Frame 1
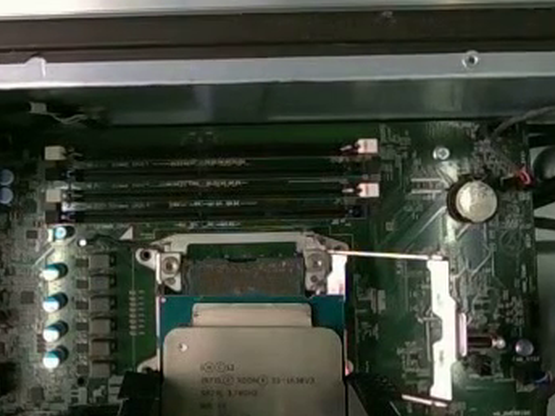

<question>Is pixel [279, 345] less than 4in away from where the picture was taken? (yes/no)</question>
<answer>No.</answer>
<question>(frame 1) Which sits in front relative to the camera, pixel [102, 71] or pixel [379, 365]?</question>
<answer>Pixel [102, 71].</answer>
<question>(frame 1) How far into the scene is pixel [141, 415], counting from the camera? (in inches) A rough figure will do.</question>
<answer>Roughly 5in.</answer>
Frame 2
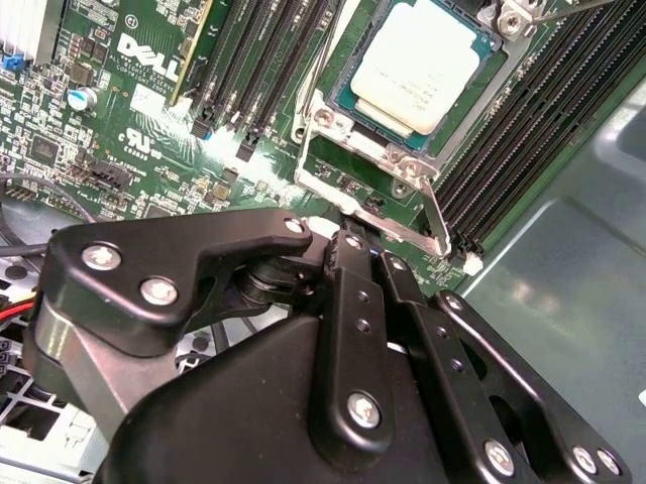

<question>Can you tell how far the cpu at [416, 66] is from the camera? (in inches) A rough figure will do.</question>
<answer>Roughly 6in.</answer>
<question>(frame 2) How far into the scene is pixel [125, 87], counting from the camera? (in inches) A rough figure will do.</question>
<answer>Roughly 7in.</answer>
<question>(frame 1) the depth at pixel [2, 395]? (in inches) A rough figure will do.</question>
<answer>Roughly 12in.</answer>
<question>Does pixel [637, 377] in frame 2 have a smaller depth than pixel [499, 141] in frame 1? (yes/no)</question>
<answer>Yes.</answer>
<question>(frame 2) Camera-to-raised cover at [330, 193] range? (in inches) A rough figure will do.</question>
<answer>Roughly 7in.</answer>
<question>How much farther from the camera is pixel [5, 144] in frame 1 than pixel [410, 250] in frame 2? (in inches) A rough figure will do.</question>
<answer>3in.</answer>
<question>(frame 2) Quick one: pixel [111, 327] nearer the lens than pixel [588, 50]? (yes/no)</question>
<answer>Yes.</answer>
